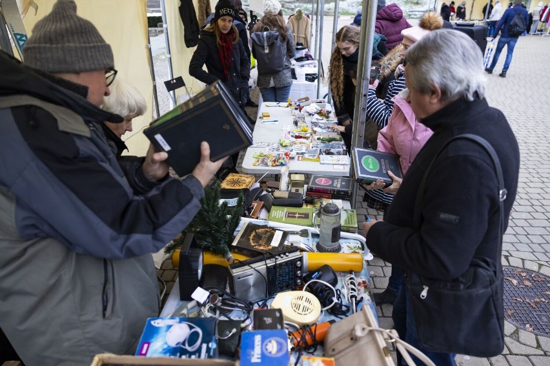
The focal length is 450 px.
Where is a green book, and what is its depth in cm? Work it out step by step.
Position in the image: (292, 215)
Opposite edges: (269, 213), (312, 217)
Apparent size = sqrt((312 - 269)^2 + (217 - 213)^2) = 43 px
True size ≈ 18.6 cm
Depth = focal length * true size / apparent size = 450 * 18.6 / 43 = 194.7 cm
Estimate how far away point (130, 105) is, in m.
1.74
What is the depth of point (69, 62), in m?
1.15
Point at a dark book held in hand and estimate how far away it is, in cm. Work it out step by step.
Position in the image: (200, 127)
Opposite edges: (155, 147), (243, 112)
Apparent size = sqrt((243 - 155)^2 + (147 - 112)^2) = 95 px
True size ≈ 27.1 cm
Depth = focal length * true size / apparent size = 450 * 27.1 / 95 = 128.4 cm
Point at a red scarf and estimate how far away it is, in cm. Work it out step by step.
Position in the image: (226, 51)
Opposite edges: (226, 33), (226, 80)
Apparent size = 80 - 33 = 47 px
True size ≈ 37.2 cm
Depth = focal length * true size / apparent size = 450 * 37.2 / 47 = 356.2 cm
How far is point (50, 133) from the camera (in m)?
1.08
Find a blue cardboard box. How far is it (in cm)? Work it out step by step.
Position in the image: (178, 337)
Opposite edges: (139, 339), (213, 336)
Apparent size = sqrt((213 - 139)^2 + (339 - 336)^2) = 74 px
True size ≈ 19.8 cm
Depth = focal length * true size / apparent size = 450 * 19.8 / 74 = 120.4 cm
